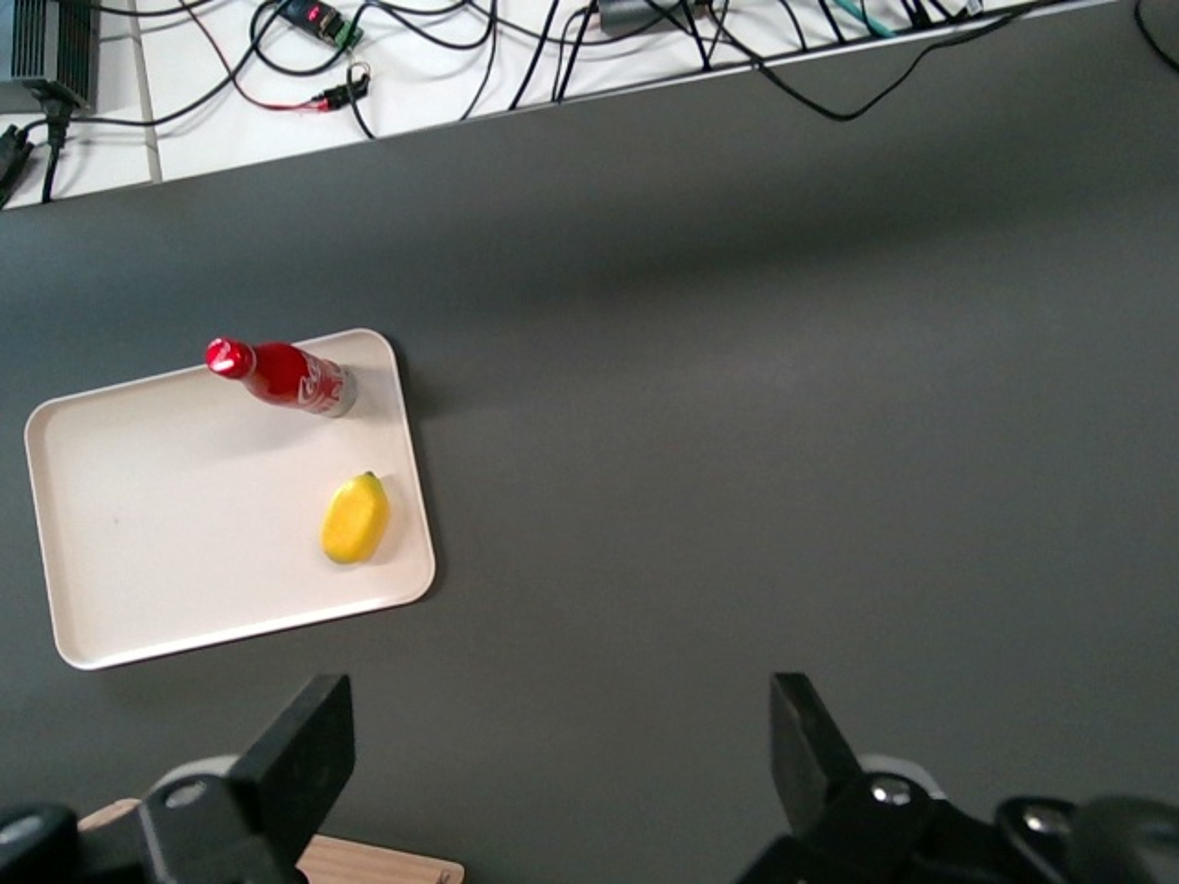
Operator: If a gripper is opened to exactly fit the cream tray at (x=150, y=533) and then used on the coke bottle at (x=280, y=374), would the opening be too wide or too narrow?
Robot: too wide
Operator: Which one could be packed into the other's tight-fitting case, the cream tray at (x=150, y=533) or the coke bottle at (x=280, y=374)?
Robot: the coke bottle
